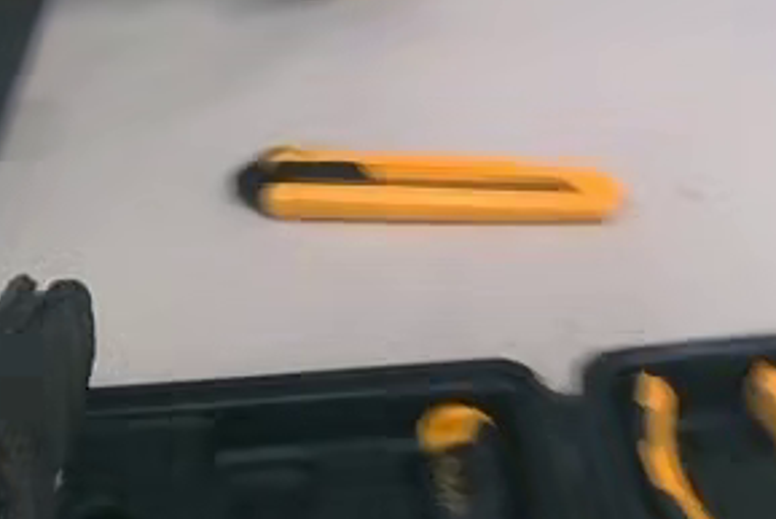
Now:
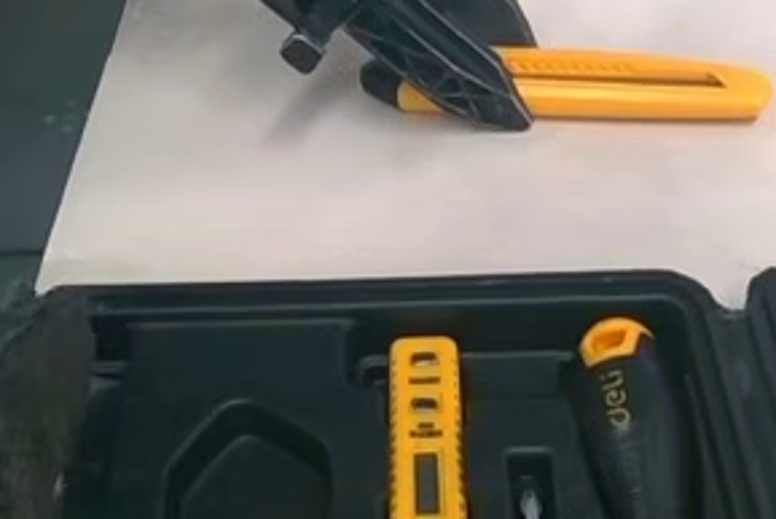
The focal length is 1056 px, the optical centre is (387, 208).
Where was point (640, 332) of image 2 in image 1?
[479, 418]
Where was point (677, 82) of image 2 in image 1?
[530, 177]
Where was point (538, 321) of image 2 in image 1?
[386, 411]
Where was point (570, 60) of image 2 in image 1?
[431, 165]
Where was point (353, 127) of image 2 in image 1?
[226, 231]
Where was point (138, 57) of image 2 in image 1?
[21, 168]
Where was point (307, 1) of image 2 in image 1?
moved
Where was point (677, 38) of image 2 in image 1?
[534, 135]
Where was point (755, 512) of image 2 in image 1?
out of view
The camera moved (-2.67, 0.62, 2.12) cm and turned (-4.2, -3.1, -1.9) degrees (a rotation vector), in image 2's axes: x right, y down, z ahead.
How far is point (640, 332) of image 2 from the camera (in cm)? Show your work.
Same point in image 1: (479, 418)
Lens distortion: small
With the camera's turn undone = (479, 418) rotated by (4.2, 3.1, 1.9) degrees = (530, 343)
Disparity in x = 530 - 640 = -110 px
Pixels from centre = 530 - 387 = 143 px
Depth = (focal length * move right - pixels from centre * move ahead) / disparity = (1056 * (-2.67) - 143 * 2.12) / (-110) = (-2819.52 - 303.16) / (-110) = -3122.68 / (-110) = 28.4 cm
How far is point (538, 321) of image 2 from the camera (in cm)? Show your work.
Same point in image 1: (386, 411)
Lens distortion: small
With the camera's turn undone = (386, 411) rotated by (4.2, 3.1, 1.9) degrees = (437, 333)
Disparity in x = 437 - 538 = -101 px
Pixels from centre = 437 - 387 = 50 px
Depth = (focal length * move right - pixels from centre * move ahead) / disparity = (1056 * (-2.67) - 50 * 2.12) / (-101) = (-2819.52 - 106) / (-101) = -2925.52 / (-101) = 29.0 cm
